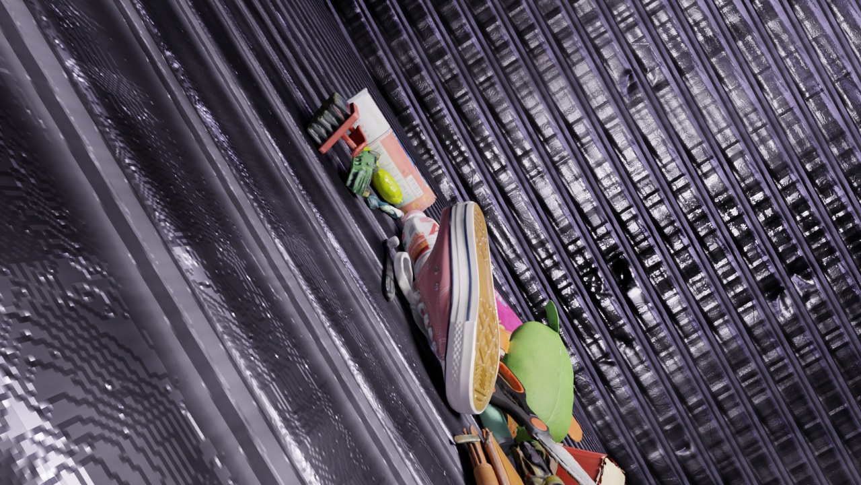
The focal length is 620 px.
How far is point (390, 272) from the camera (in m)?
0.685
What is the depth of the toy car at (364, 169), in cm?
79.1
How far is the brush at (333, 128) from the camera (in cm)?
78.9
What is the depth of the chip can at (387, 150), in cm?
101.3
